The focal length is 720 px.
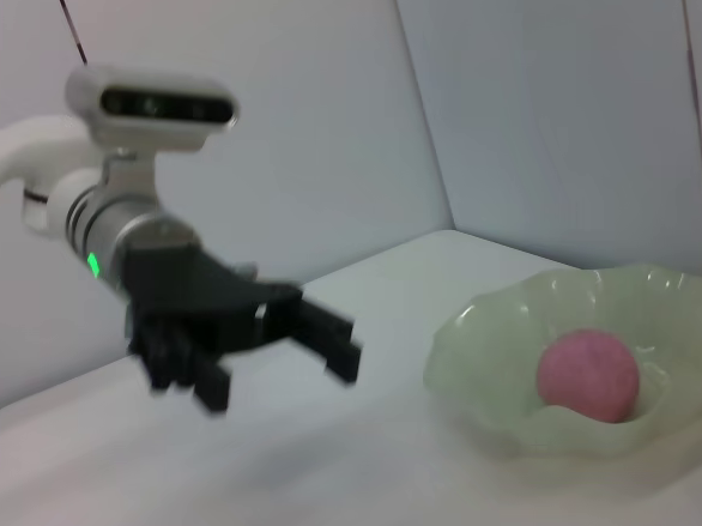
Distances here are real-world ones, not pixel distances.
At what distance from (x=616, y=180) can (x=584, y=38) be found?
0.418ft

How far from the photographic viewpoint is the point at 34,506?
589mm

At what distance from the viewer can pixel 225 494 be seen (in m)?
0.531

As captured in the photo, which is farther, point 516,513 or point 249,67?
point 249,67

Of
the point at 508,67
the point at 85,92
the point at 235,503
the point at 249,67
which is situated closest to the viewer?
the point at 85,92

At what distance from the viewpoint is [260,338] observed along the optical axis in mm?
407

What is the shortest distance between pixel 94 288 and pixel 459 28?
50.2cm

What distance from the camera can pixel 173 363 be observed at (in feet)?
1.210

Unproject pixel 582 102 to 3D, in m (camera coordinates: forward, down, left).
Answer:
(0.656, -0.145, -0.209)

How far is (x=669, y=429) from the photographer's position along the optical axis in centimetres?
45.3

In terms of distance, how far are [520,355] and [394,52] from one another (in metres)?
0.474

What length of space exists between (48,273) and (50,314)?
0.155ft

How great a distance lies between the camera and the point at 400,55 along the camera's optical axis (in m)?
0.901

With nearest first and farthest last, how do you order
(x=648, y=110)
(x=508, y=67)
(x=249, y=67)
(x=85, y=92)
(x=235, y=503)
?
(x=85, y=92) → (x=235, y=503) → (x=648, y=110) → (x=508, y=67) → (x=249, y=67)

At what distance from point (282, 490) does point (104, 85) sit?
295 mm

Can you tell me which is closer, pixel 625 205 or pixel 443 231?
pixel 625 205

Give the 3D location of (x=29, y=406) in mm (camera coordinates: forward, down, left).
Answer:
(784, 154, 344)

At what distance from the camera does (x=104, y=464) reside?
0.622 meters

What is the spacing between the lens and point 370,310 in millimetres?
778

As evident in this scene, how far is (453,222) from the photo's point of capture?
3.198 ft

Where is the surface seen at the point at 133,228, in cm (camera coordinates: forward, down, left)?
(43.8, -2.1, 13.0)

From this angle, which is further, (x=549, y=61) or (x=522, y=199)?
(x=522, y=199)

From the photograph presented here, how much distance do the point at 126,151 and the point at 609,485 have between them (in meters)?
0.357
